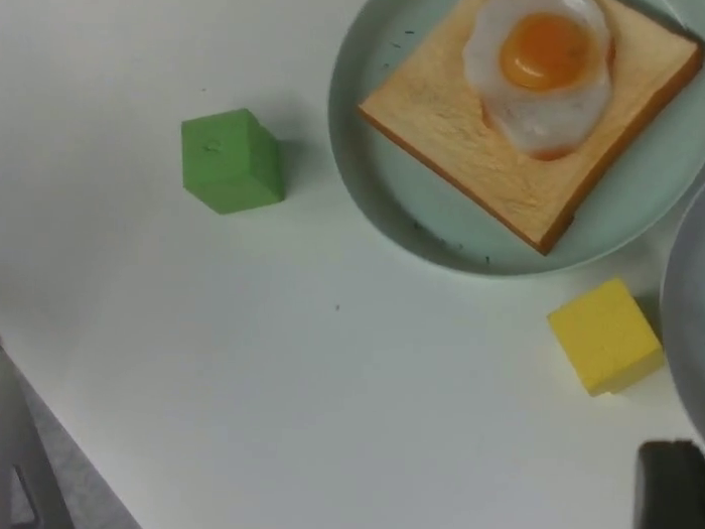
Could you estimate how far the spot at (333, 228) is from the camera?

45.5 centimetres

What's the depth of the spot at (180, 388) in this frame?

45.6 centimetres

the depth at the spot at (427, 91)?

43.7 centimetres

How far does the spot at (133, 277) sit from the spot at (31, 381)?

7.2 centimetres

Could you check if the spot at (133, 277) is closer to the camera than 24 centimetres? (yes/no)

no

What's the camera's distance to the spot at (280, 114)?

48.7 centimetres

